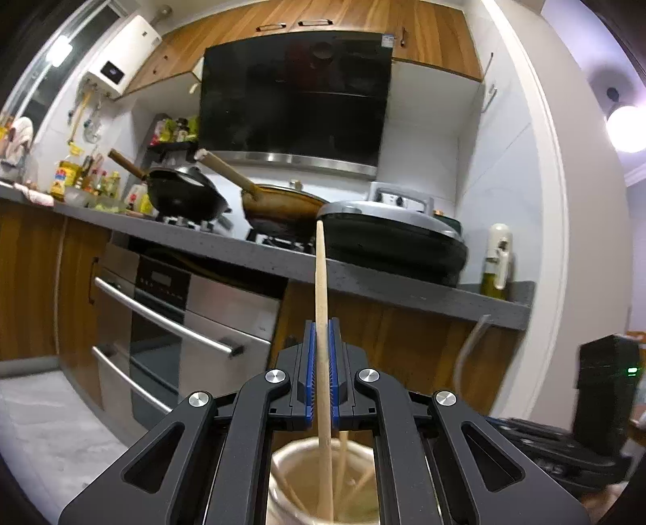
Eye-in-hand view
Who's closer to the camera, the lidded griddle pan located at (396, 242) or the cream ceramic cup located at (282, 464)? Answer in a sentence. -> Weighing the lidded griddle pan located at (396, 242) against the cream ceramic cup located at (282, 464) for camera distance, the nearer is the cream ceramic cup.
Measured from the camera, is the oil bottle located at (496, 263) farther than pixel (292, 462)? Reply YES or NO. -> YES
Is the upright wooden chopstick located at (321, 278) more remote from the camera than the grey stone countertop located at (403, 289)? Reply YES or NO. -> NO
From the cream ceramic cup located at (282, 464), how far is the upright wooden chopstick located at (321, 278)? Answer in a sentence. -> The 3D distance between the cream ceramic cup located at (282, 464) and the upright wooden chopstick located at (321, 278) comes to 116 mm.
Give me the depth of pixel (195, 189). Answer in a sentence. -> The distance from the camera to pixel (195, 189) is 767 mm.
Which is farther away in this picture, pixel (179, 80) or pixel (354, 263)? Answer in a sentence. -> Of pixel (179, 80) and pixel (354, 263), the one sitting further away is pixel (179, 80).
